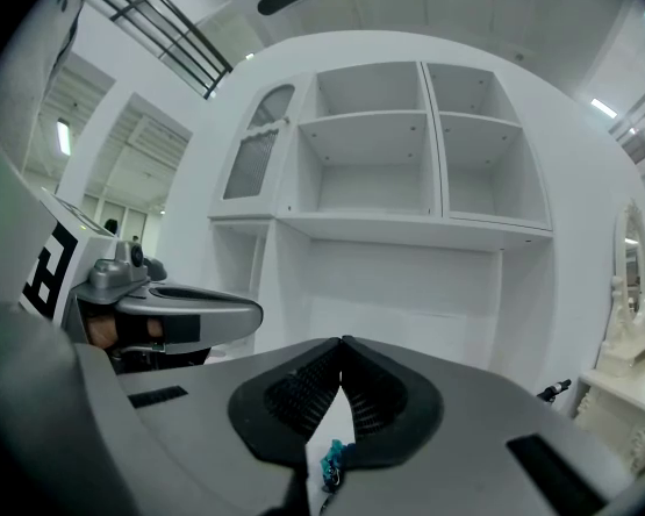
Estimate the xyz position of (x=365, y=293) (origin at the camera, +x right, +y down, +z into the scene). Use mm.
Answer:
(149, 125, 595)

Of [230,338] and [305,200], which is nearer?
[230,338]

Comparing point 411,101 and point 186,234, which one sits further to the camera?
point 186,234

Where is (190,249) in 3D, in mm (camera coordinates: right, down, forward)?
(-1009, -58, 1186)

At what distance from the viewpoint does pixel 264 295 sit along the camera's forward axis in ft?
1.53

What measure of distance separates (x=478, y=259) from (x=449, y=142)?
402 millimetres

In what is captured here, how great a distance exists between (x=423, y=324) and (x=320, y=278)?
1.319 ft

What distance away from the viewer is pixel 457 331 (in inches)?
18.22

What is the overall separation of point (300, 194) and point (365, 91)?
1.842 ft

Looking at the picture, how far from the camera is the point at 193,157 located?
1365 millimetres

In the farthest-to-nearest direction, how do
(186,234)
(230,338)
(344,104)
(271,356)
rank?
(186,234)
(344,104)
(230,338)
(271,356)

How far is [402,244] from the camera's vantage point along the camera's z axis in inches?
22.22

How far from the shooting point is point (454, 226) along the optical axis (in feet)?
0.99

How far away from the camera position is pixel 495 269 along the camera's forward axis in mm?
432

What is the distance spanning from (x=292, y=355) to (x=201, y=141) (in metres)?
2.11

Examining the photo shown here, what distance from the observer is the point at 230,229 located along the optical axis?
63.6 centimetres

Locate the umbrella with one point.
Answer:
(334,458)

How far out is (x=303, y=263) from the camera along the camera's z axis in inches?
25.34
